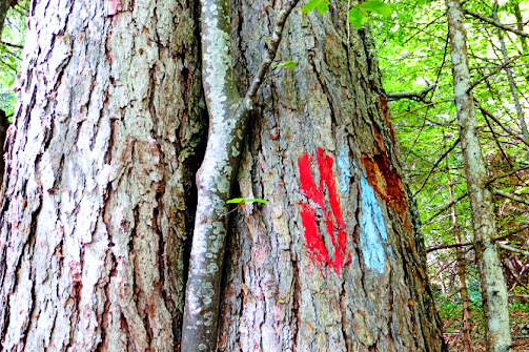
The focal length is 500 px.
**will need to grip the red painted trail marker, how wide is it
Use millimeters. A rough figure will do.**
approximately 65 millimetres

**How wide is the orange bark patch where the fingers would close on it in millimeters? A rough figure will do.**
approximately 49 millimetres

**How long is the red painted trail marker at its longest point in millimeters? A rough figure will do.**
approximately 195 millimetres

